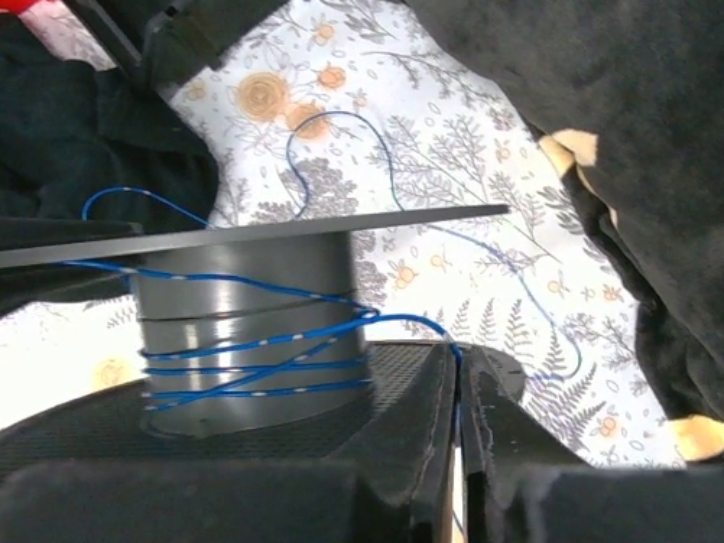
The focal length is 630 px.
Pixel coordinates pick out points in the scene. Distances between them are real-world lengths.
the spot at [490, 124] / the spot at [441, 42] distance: 75 mm.
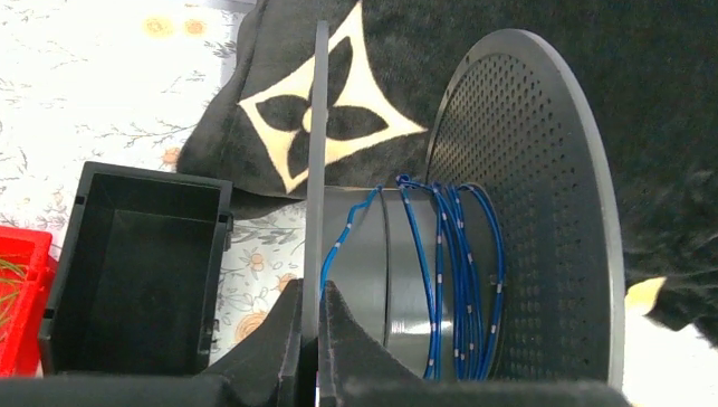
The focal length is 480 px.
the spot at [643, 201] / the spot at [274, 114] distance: 325 mm.
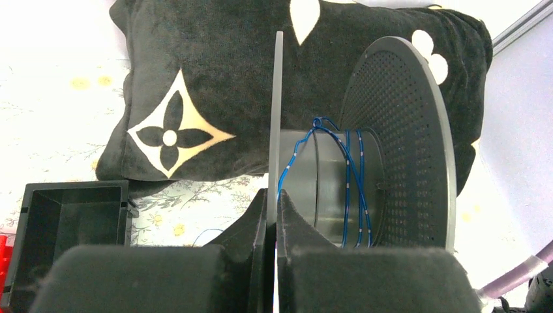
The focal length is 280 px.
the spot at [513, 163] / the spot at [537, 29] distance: 306 mm.
